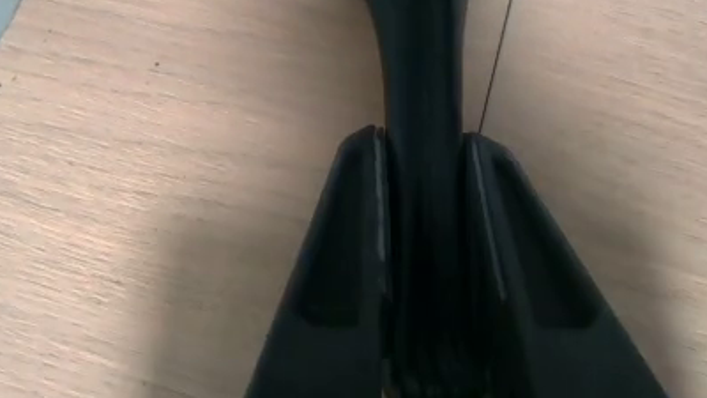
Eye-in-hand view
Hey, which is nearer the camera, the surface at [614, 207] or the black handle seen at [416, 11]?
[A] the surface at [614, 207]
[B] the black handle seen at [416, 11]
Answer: B
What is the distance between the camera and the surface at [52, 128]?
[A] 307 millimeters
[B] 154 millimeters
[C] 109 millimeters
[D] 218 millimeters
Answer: B
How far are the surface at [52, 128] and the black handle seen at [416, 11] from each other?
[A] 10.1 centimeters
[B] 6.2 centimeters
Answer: A
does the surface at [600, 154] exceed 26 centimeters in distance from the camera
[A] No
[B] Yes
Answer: A
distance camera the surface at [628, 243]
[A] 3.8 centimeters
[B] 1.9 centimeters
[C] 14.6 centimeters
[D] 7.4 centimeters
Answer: C
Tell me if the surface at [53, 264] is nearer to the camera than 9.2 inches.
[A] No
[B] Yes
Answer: B
